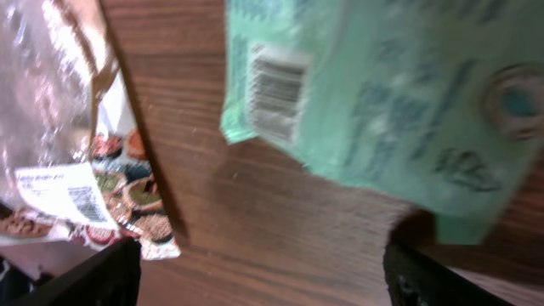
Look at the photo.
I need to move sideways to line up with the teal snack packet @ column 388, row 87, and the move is 3.2 centimetres to the right.
